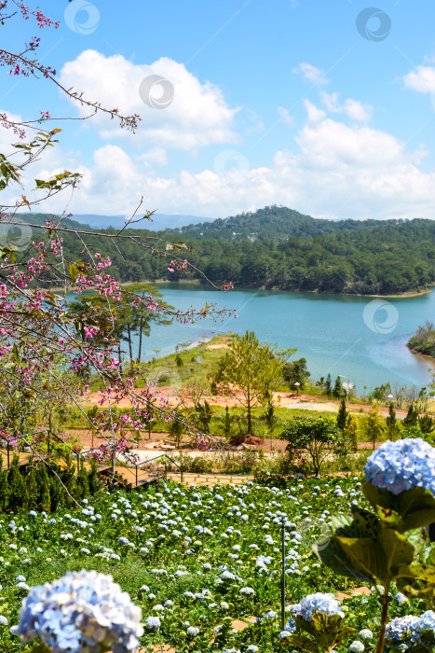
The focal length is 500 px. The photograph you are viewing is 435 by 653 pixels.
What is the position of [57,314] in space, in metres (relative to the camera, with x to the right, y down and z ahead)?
(-0.93, -0.07, 2.87)

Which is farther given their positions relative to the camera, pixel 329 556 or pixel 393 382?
pixel 393 382

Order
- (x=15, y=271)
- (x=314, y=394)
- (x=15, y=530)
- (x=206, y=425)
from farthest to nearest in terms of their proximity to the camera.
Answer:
(x=314, y=394) > (x=206, y=425) > (x=15, y=530) > (x=15, y=271)

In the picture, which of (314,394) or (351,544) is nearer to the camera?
(351,544)

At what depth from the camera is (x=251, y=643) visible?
352 cm

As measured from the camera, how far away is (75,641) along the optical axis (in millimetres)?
744

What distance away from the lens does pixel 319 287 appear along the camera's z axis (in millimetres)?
72000

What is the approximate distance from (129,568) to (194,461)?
22.1 feet

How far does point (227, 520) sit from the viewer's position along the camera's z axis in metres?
7.28

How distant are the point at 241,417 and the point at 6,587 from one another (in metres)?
14.5

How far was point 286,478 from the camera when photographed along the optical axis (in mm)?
10719

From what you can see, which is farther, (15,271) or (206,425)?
(206,425)

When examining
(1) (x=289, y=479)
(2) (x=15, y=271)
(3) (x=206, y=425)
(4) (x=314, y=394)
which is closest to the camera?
(2) (x=15, y=271)

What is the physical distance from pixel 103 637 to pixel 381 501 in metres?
0.67

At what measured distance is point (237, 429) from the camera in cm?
1761

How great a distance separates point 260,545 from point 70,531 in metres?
2.42

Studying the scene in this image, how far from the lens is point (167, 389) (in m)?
24.2

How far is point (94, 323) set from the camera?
3.19 m

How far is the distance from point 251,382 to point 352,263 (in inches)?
2222

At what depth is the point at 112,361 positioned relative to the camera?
10.8 ft

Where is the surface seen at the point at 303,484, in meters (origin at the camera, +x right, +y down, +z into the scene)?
(1.69, 3.12, 9.77)

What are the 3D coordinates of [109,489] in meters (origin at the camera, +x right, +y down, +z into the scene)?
(-1.84, 2.76, 8.41)

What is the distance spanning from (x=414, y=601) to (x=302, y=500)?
182 inches
